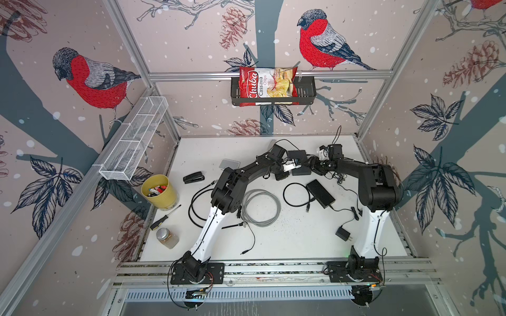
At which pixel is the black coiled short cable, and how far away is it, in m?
(307, 204), 0.929 m
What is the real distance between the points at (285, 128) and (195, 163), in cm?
59.2
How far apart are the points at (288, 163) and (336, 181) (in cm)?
30.3
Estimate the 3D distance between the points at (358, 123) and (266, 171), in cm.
78.9
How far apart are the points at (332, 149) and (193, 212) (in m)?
0.712
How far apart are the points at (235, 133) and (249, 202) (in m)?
0.508
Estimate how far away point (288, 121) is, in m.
1.215
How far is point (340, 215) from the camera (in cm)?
90.5
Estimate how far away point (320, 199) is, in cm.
92.6
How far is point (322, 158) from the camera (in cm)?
97.9
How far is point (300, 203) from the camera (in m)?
0.935
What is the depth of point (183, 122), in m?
1.192
